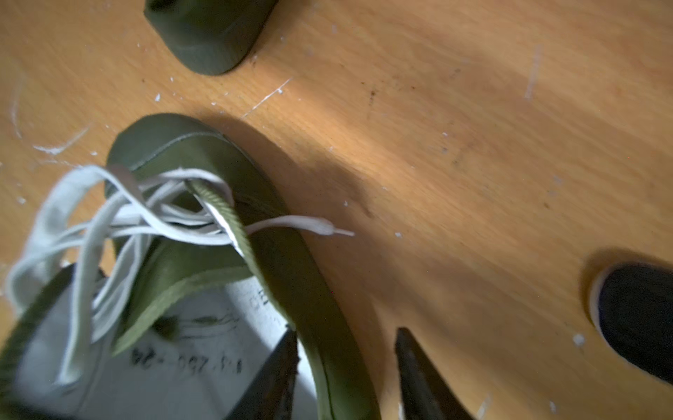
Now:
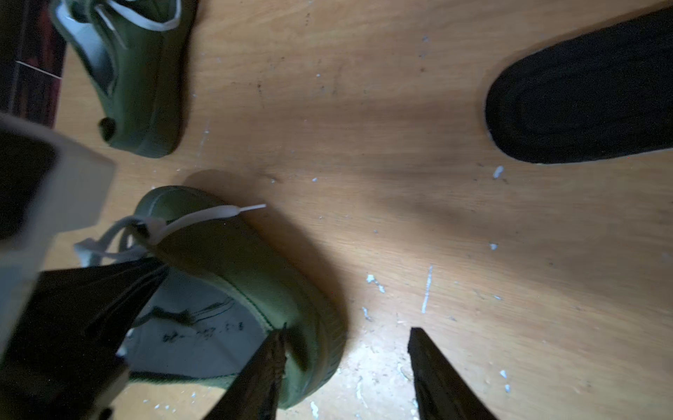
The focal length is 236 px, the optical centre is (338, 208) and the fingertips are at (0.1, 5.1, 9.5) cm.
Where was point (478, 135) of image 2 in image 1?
[574, 297]
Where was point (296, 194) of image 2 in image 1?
[370, 237]
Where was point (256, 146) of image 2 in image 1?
[341, 152]
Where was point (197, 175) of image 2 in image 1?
[241, 128]
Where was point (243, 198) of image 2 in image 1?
[295, 198]
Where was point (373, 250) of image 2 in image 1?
[435, 347]
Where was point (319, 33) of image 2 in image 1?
[462, 96]
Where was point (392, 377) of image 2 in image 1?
out of view
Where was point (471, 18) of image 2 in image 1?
[601, 194]
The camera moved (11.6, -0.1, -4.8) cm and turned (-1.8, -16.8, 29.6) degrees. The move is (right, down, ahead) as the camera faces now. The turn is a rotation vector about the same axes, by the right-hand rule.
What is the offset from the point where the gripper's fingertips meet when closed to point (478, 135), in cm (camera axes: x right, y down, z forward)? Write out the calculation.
Match in image 1: (574, 297)
Lens distortion: small
With the camera's turn undone = (574, 297) rotated by (1.8, 16.8, -29.6) degrees = (799, 116)
Shift in x = 799 − 478 = 321 px
Pixels from centre = 799 − 338 = 461 px
Depth = (focal length × move right − pixels from centre × move ahead) / shift = (236 × 11.6 − 461 × (-4.8)) / 321 = (2737.6 − (-2212.8)) / 321 = 4950.4 / 321 = 15.4 cm
Right of the camera ≈ 9.2 cm
Down from the camera ≈ -4.4 cm
From the fingertips = (right, down, depth) − fingertips = (9.2, -4.4, 15.4) − (0.1, 5.1, 9.5) = (9.1, -9.5, 5.9) cm
Between the fingers? no
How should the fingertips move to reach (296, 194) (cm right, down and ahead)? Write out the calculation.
Match in image 1: (370, 237)
Lens distortion: small
With the camera's turn undone = (370, 237) rotated by (1.8, 16.8, -29.6) degrees = (452, 192)
Shift in x = 452 − 296 = 156 px
Pixels from centre = 452 − 338 = 114 px
Depth = (focal length × move right − pixels from centre × move ahead) / shift = (236 × 11.6 − 114 × (-4.8)) / 156 = (2737.6 − (-547.2)) / 156 = 3284.8 / 156 = 21.1 cm
Right of the camera = (x − centre x) × depth / focal length = (296 − 338) × 21.1 / 236 = -3.8 cm
Down from the camera = (y − centre y) × depth / focal length = (194 − 208) × 21.1 / 236 = -1.3 cm
From the fingertips = (right, down, depth) − fingertips = (-3.8, -1.3, 21.1) − (0.1, 5.1, 9.5) = (-3.9, -6.4, 11.6) cm
Between the fingers? no
